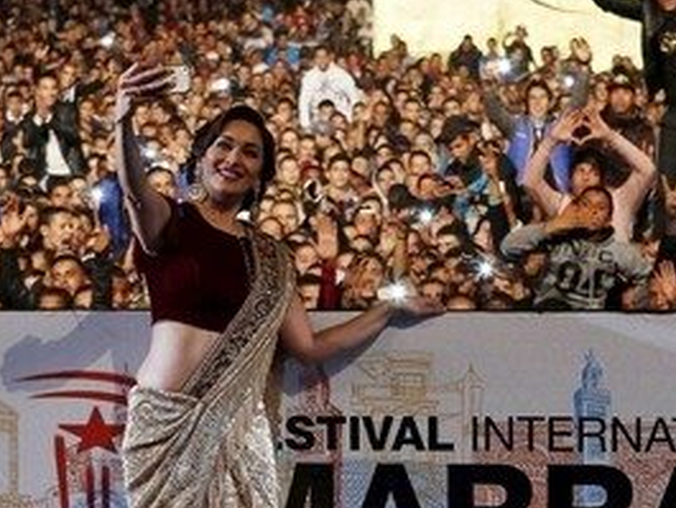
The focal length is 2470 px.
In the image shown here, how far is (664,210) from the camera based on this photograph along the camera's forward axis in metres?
11.1

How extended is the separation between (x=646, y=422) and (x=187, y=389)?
111 centimetres

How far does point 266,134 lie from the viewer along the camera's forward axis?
568 cm

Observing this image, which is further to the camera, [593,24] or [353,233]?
[593,24]

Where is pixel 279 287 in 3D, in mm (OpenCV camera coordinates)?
(-136, 77, 5698)

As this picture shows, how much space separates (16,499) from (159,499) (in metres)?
0.57

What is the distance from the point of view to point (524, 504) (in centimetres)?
591

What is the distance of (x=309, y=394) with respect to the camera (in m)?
5.93

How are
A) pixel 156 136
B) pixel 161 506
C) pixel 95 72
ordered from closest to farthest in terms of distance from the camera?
pixel 161 506, pixel 156 136, pixel 95 72

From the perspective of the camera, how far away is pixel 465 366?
19.3 feet

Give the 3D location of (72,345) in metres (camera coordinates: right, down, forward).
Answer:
(-0.64, 0.22, 5.94)

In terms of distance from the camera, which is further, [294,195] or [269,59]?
[269,59]

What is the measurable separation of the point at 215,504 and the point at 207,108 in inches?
484

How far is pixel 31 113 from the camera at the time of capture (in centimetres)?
1659

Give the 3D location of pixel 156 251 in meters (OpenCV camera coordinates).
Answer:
(-0.42, -0.01, 5.66)

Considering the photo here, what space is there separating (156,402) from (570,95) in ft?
38.8

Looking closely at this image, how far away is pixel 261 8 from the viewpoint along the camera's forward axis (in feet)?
103

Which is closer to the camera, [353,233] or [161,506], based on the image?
[161,506]

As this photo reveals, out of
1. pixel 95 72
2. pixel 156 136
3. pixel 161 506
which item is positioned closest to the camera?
pixel 161 506

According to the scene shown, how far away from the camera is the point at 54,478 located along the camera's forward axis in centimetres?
601

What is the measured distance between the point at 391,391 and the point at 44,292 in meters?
3.55

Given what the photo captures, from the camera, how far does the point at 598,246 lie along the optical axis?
732cm

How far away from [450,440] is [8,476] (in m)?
1.09
